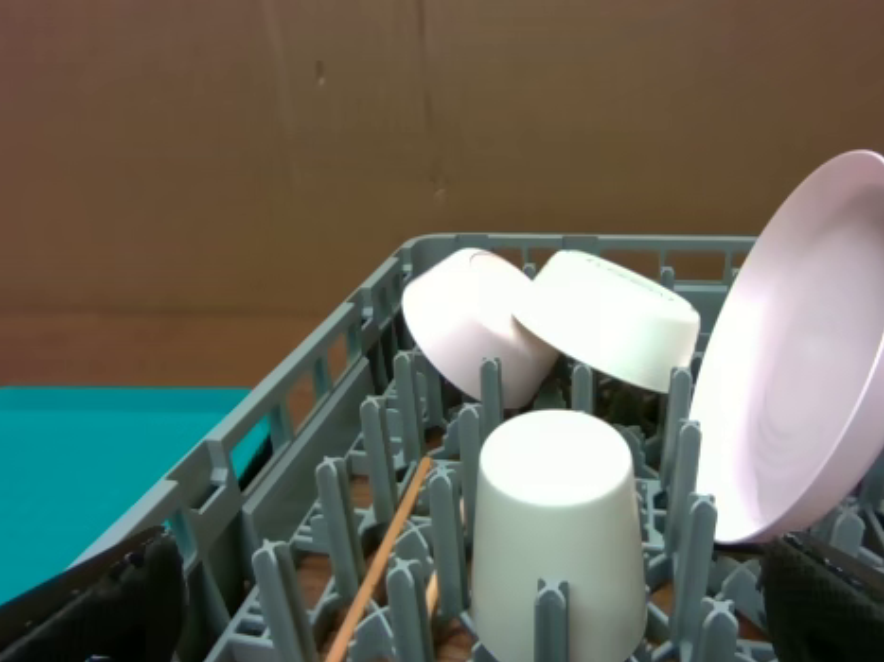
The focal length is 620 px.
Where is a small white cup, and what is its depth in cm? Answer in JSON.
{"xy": [557, 504], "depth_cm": 20.2}
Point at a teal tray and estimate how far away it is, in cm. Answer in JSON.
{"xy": [10, 473], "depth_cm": 43.0}
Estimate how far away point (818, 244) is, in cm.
30.7
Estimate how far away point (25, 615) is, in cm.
6.5
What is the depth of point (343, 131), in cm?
57.7
